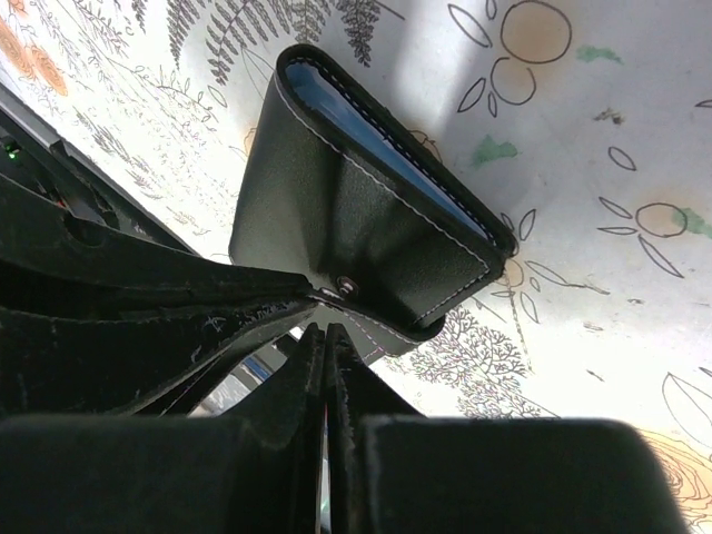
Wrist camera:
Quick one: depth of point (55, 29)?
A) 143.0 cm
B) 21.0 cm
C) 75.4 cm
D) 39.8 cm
B) 21.0 cm
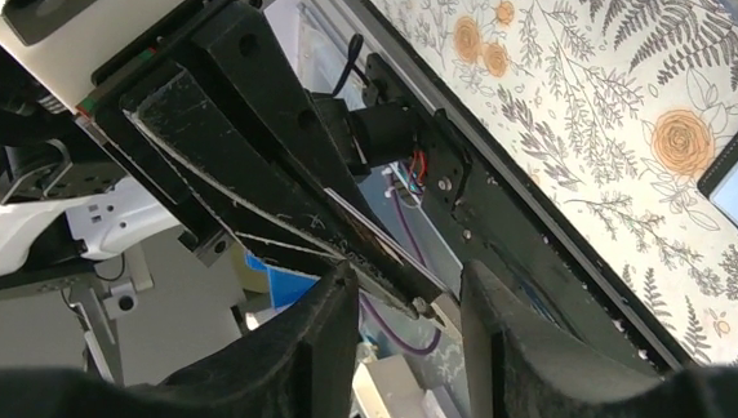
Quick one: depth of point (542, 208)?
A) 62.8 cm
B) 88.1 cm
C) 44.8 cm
C) 44.8 cm
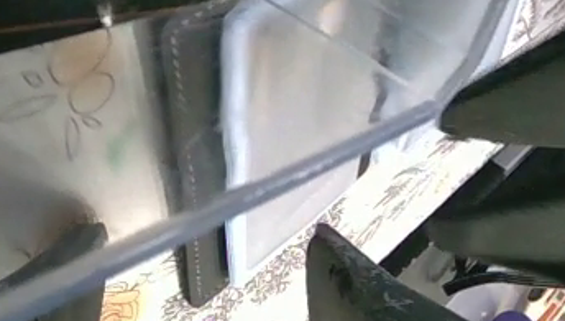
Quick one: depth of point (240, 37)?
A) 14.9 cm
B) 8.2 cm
A) 14.9 cm
